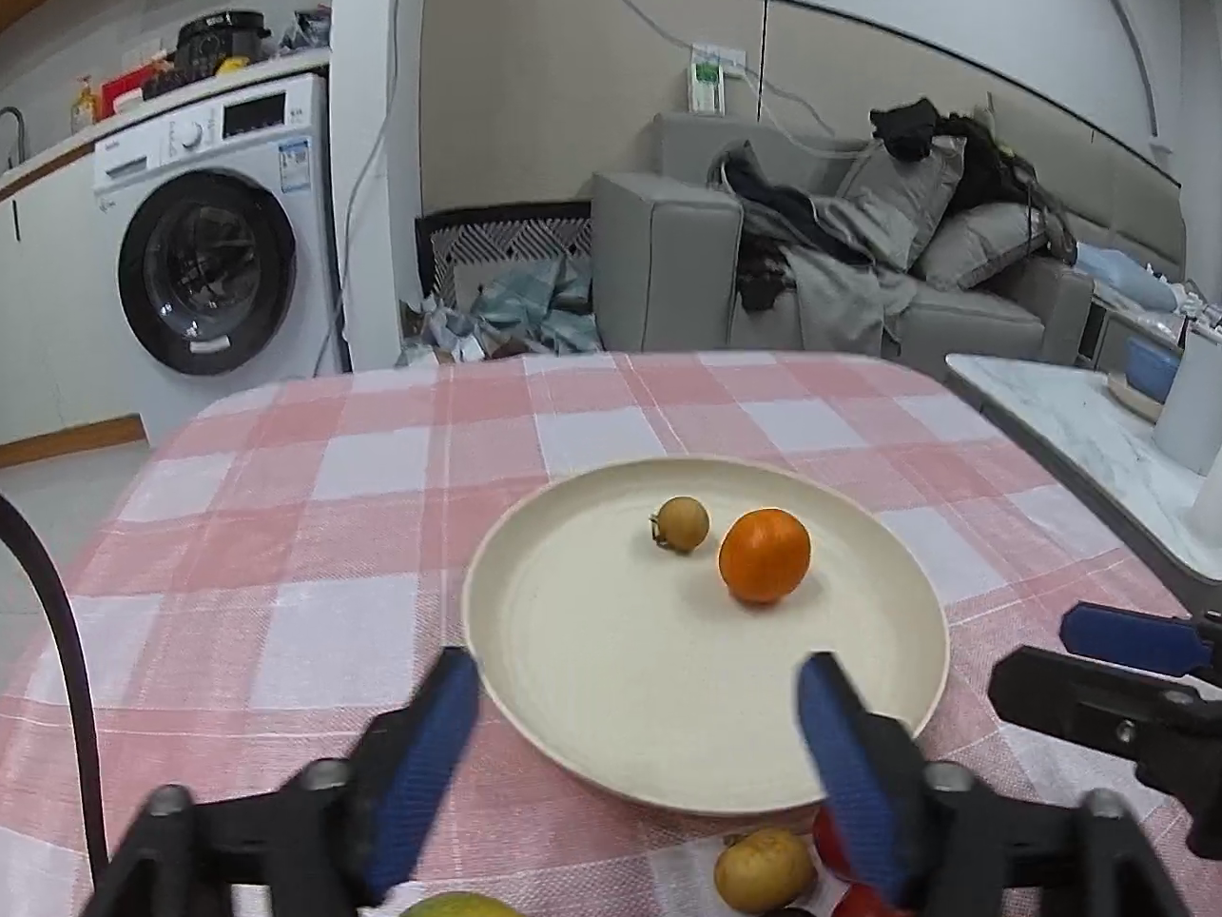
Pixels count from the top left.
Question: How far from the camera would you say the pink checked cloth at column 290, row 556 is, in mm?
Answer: about 264 mm

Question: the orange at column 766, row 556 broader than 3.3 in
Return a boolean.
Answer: false

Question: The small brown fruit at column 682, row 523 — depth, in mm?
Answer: about 267 mm

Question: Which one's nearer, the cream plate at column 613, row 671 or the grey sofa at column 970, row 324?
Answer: the cream plate

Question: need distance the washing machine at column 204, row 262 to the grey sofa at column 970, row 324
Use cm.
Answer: about 191.6 cm

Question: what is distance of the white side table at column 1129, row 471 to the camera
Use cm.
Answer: about 59.2 cm

